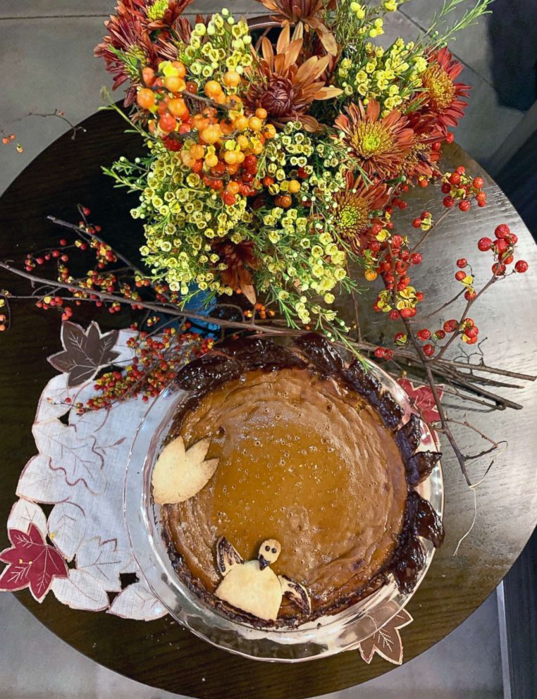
> Determine the physical width of the glass pie dish at <217, 620>. No need to be exact.
Roughly 242 mm
> Could you tell me the width of the orange chrysanthemum at <287, 82>? No need to be exact.
Roughly 59 mm
> Looking at this photo, what's the depth of the orange berry cluster at <207, 128>? No need to be exact.
Roughly 396 mm
> What is the length of the orange berry cluster at <207, 128> at its widest or tallest, whichever is longer? No need to be exact.
Roughly 92 mm
> Give me the depth of the orange chrysanthemum at <287, 82>. No need to be exact.
Roughly 428 mm
